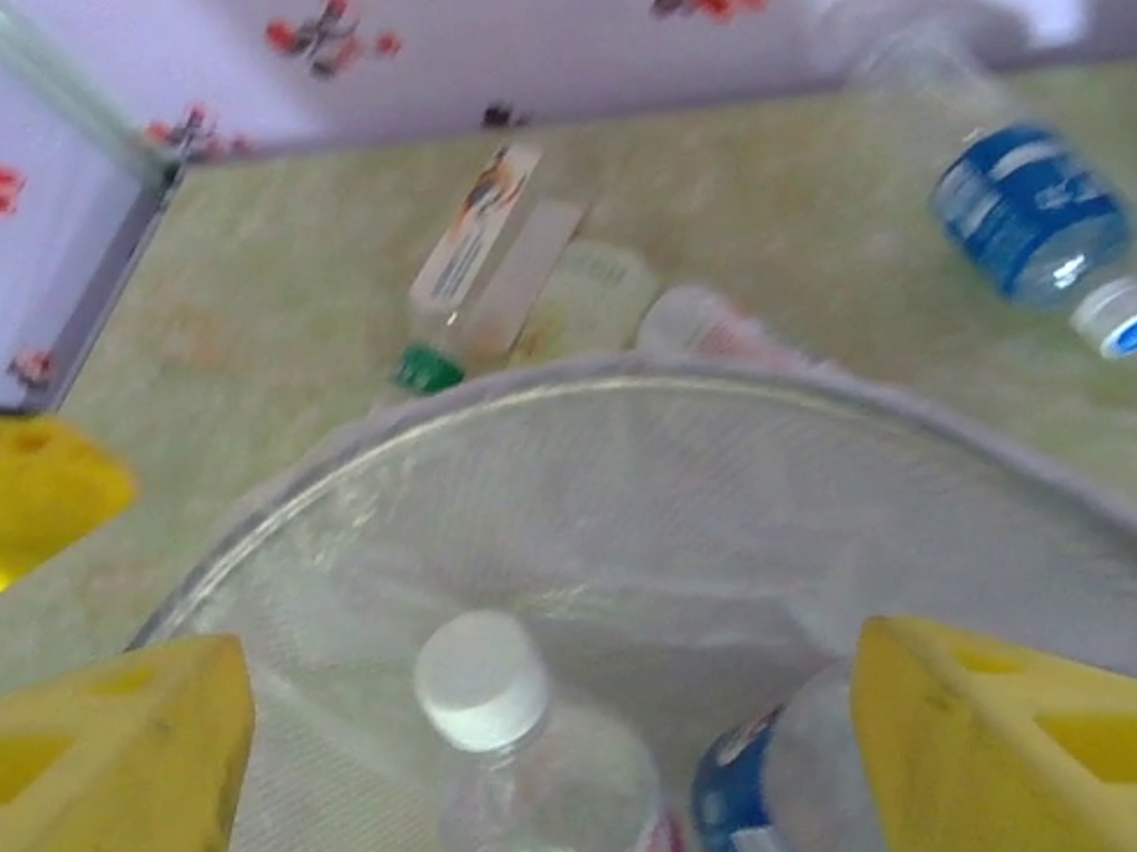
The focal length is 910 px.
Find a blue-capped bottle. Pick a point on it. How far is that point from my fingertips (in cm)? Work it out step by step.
Where the fingertips would meet: pixel (550, 669), depth: about 9.3 cm
Blue-capped bottle: pixel (1019, 198), depth: about 41.0 cm
Ahead = object depth - fingertip depth = 41.0 - 9.3 = 31.7 cm
Right of the fingertips: about 22.1 cm
Down from the fingertips: about -9.0 cm
Distance = sqrt(ahead^2 + right^2 + down^2) = sqrt(31.7^2 + 22.1^2 + (-9.0)^2) = 39.7 cm
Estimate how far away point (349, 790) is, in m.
0.237
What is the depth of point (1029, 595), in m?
0.156
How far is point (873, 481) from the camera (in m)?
0.172
